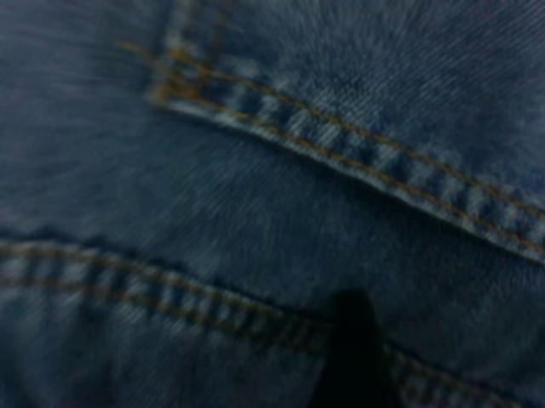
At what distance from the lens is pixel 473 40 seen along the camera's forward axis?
0.388 ft

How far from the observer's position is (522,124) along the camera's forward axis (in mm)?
121

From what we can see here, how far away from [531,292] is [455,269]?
0.061 feet

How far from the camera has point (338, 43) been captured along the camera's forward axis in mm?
119

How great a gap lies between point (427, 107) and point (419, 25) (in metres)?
0.018

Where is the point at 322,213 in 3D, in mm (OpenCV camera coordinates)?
(10, 1, 122)

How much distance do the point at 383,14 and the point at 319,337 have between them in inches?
2.99

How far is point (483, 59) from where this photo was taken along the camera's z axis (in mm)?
119

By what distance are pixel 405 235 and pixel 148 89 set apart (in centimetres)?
6.8

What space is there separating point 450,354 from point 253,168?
2.55 inches

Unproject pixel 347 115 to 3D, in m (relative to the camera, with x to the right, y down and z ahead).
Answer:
(0.016, -0.022, 0.119)

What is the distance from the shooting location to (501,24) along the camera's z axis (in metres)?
0.117

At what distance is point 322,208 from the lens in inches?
4.81

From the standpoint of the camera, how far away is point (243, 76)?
0.390 feet

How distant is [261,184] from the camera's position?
0.122m

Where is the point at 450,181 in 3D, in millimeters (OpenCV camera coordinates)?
(39, -6, 119)

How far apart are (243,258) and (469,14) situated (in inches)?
2.97

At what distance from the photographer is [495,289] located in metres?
0.124
